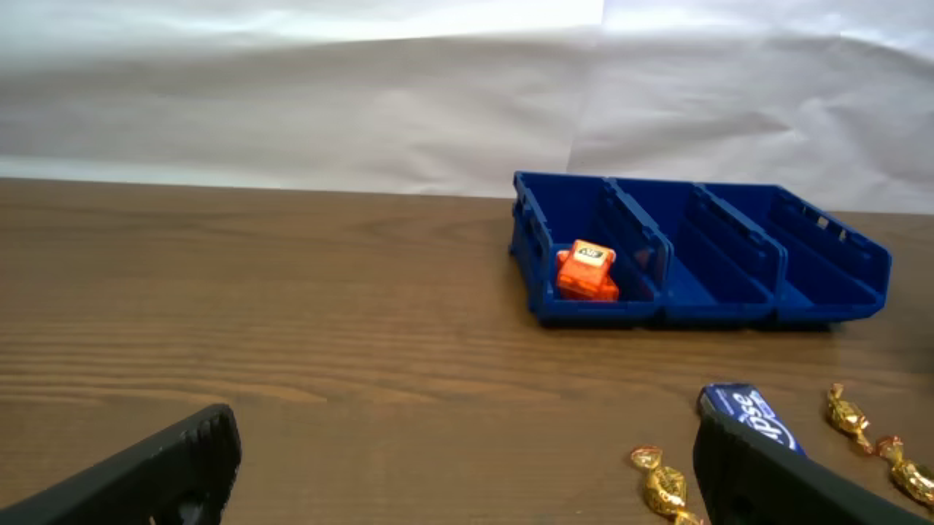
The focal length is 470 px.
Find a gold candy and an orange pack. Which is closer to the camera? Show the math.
Gold candy: pixel (666, 486), depth ~ 27.0 cm
Orange pack: pixel (585, 283), depth ~ 39.3 cm
Comparison: 27.0 < 39.3
Closer to the camera: gold candy
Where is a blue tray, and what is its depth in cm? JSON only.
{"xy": [734, 255], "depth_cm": 43.2}
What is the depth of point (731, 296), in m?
0.430
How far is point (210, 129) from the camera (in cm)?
57.0
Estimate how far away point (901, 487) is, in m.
0.291
